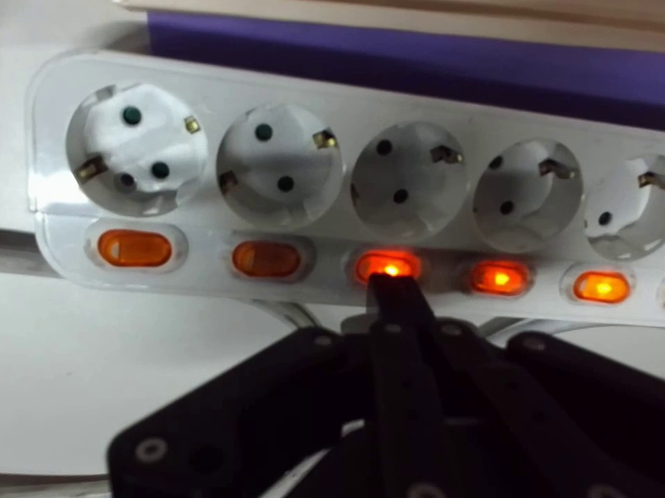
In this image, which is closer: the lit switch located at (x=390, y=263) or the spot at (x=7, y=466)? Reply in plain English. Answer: The lit switch located at (x=390, y=263) and the spot at (x=7, y=466) differ in depth, and the closer of them is the lit switch located at (x=390, y=263).
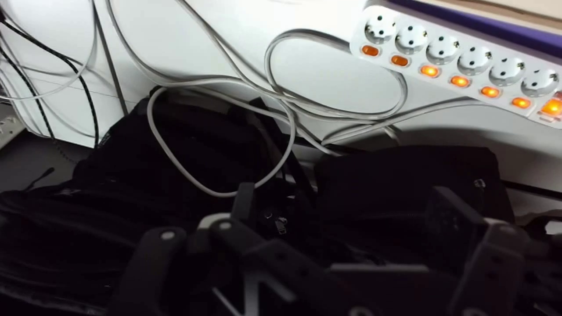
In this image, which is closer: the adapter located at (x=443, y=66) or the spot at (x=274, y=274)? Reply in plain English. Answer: The adapter located at (x=443, y=66) and the spot at (x=274, y=274) differ in depth, and the closer of them is the spot at (x=274, y=274).
